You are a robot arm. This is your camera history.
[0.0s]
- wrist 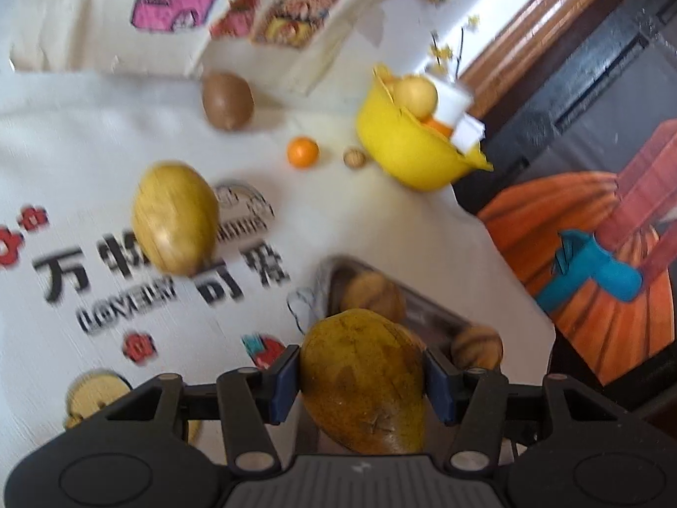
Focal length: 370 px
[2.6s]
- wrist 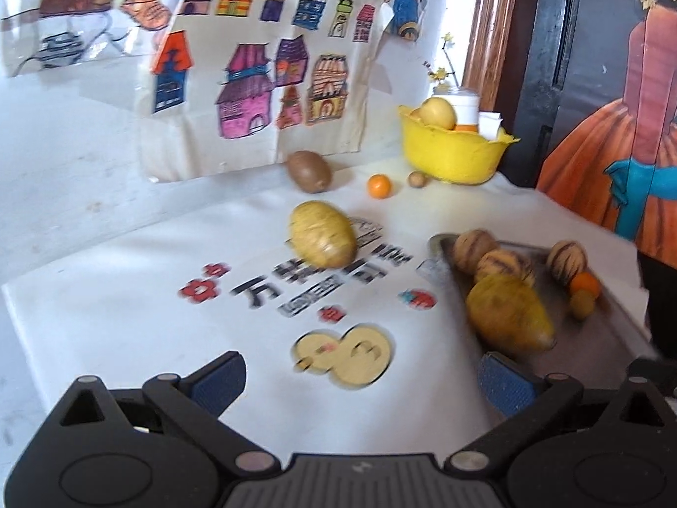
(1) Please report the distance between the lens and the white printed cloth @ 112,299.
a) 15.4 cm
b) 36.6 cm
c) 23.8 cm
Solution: c)
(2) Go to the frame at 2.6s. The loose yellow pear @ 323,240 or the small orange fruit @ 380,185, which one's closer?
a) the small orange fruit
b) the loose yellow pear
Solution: b)
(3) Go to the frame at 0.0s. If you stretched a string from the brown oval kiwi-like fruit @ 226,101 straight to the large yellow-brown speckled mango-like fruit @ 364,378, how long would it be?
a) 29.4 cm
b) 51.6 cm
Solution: a)
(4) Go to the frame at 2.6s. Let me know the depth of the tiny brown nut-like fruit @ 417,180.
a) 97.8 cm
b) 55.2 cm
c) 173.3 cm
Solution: b)
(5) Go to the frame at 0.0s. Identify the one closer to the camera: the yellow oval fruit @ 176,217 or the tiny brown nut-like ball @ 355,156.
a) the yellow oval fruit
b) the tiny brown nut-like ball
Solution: a)
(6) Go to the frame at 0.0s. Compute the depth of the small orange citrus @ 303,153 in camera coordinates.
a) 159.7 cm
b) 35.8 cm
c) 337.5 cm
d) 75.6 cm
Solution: b)
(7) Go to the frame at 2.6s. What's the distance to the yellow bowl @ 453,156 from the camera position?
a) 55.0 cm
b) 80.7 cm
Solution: a)
